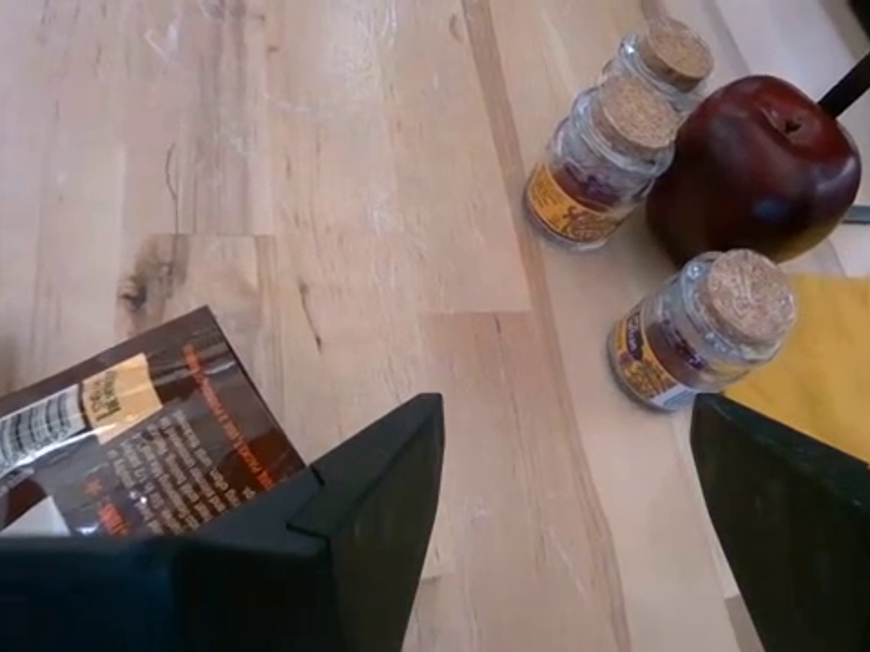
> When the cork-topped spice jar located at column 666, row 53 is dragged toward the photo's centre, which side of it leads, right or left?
Left.
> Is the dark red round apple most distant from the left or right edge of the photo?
Left.
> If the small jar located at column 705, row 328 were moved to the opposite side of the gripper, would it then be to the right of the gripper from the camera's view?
No.
